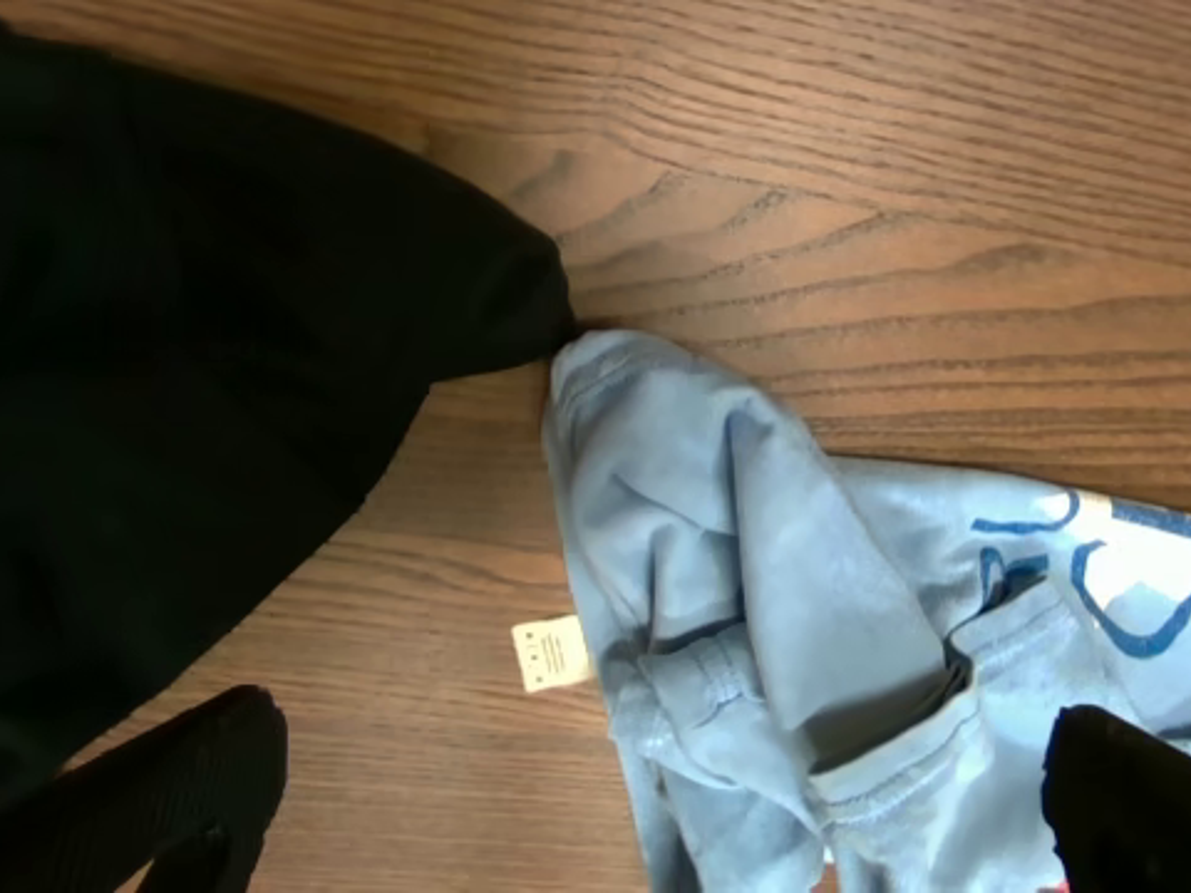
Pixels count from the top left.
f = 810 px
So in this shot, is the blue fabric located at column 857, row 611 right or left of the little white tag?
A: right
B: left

A

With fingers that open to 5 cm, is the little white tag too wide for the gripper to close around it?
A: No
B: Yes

A

